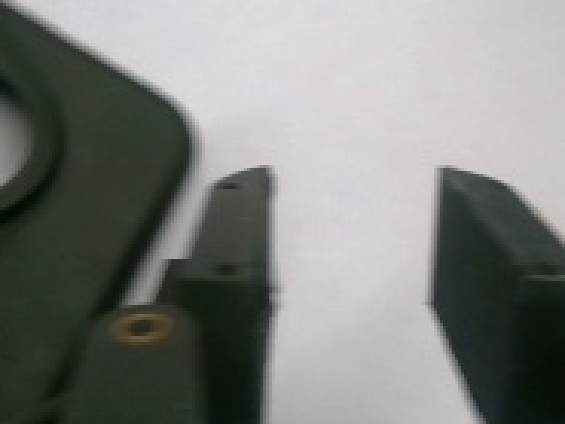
Is it the surface at <148, 62> or the surface at <468, 135> that's farther from the camera?
the surface at <468, 135>

The surface at <380, 22> is how far from the camera, in cm?
19.5 cm

How far is the surface at <358, 187> from where the picture was taken, in cm?
16.7 cm

Range to the surface at <407, 269>, in cm?
16.4 cm

what is distance of the surface at <493, 327> to the camera
In cm, please.
8.4 cm

Checking: how far is the surface at <148, 62> from the surface at <407, 269>, in cm?
8.0 cm

